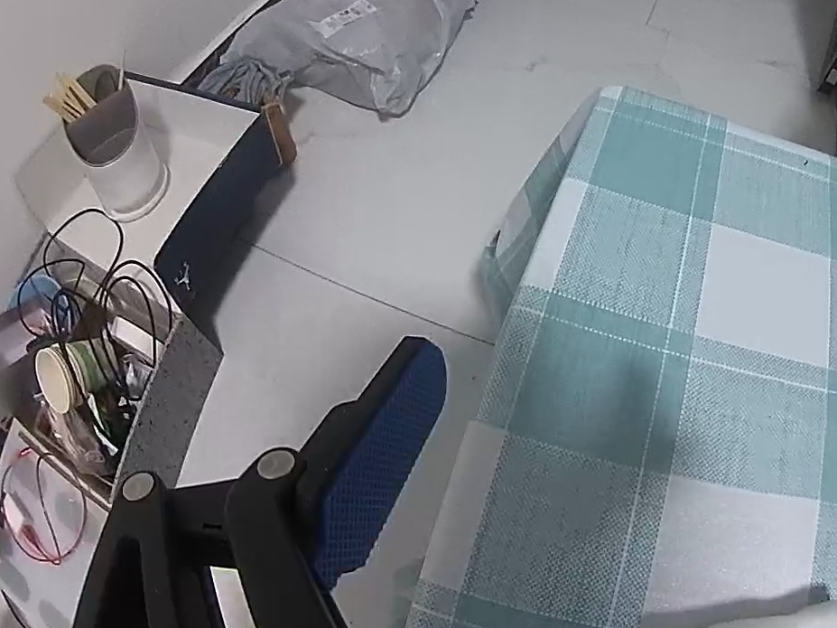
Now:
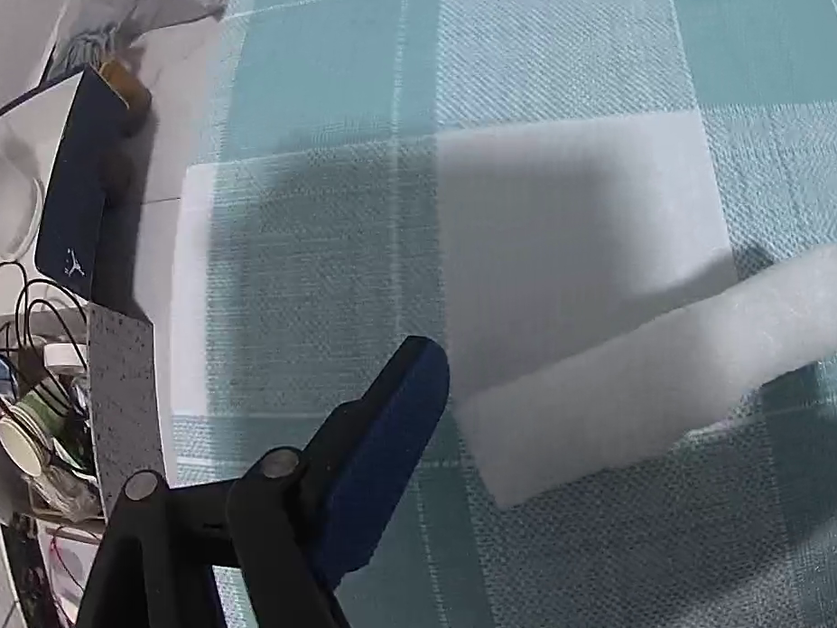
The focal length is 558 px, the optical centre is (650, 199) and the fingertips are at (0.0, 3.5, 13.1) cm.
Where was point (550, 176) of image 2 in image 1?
[728, 519]
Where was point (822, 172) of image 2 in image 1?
out of view
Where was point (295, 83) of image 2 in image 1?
[575, 397]
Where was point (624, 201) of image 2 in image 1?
[762, 544]
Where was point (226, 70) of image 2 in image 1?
[520, 358]
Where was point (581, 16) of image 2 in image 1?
[770, 420]
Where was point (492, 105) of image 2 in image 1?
[706, 467]
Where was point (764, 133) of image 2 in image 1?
out of view
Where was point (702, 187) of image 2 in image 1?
[805, 546]
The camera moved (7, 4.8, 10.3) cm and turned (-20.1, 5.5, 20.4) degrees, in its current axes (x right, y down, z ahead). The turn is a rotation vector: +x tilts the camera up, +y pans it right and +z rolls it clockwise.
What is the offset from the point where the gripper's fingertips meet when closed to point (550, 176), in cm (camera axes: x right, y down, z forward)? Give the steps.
Same point in image 1: (728, 519)
Lens distortion: too large to triangulate
Depth ≈ 14.2 cm
Right of the camera = (x - centre x) × depth / focal length = (550 - 650) × 14.2 / 558 = -2.5 cm
Down from the camera = (y - centre y) × depth / focal length = (176 - 199) × 14.2 / 558 = -0.6 cm
Offset = (right, down, depth) - fingertips = (-2.5, -0.6, 14.2) - (0.0, 3.5, 13.1) = (-2.5, -4.1, 1.1) cm
Between the fingers? no
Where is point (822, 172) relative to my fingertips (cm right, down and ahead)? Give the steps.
Same point in image 1: out of view, so can't triangulate
Depth ≈ 15.5 cm
Right of the camera = (x - centre x) × depth / focal length = (822 - 650) × 15.5 / 558 = 4.8 cm
Down from the camera = (y - centre y) × depth / focal length = (172 - 199) × 15.5 / 558 = -0.8 cm
Offset = (right, down, depth) - fingertips = (4.8, -0.8, 15.5) - (0.0, 3.5, 13.1) = (4.8, -4.3, 2.4) cm
Between the fingers? no
